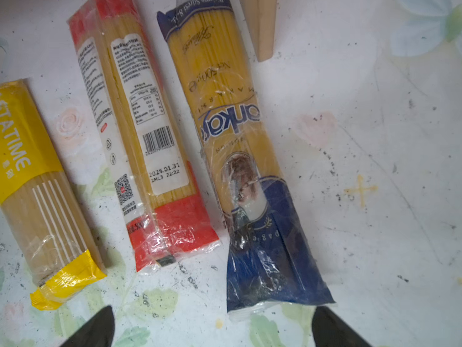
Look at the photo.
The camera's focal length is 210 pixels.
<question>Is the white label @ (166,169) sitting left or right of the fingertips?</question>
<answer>left</answer>
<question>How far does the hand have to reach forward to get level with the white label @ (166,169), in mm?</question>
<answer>about 128 millimeters</answer>
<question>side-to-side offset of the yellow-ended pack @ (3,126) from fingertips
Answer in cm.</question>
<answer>left by 24.0 centimeters</answer>
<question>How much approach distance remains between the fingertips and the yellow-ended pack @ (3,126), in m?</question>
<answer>about 0.194 meters</answer>
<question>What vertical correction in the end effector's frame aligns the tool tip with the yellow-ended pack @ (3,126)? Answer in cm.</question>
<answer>up by 4.8 centimeters</answer>
